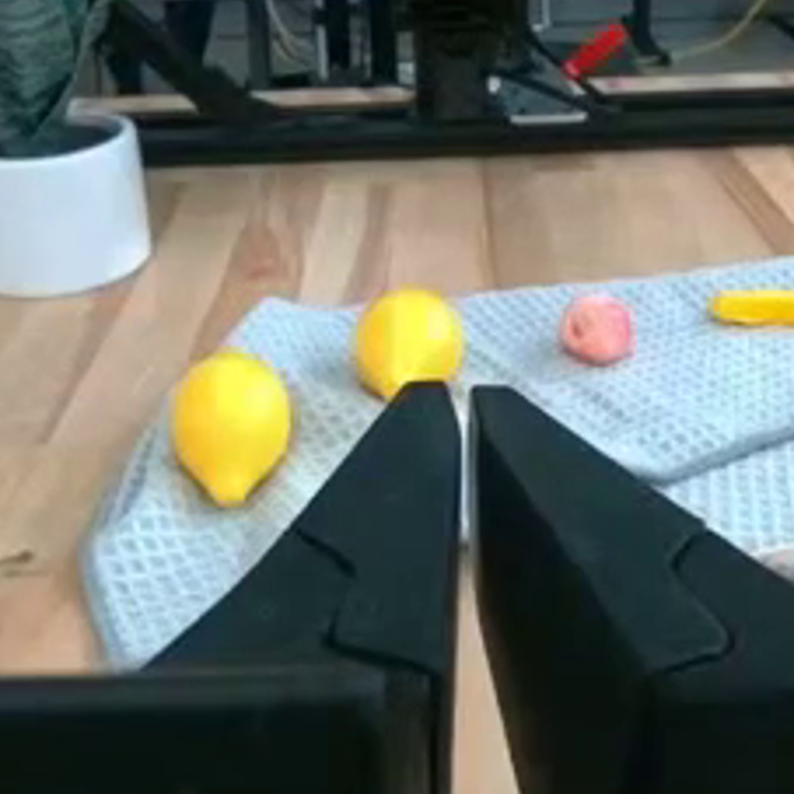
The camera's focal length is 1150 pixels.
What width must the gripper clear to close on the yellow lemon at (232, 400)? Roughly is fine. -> 4 cm.
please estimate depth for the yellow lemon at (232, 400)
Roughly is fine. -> 41 cm.
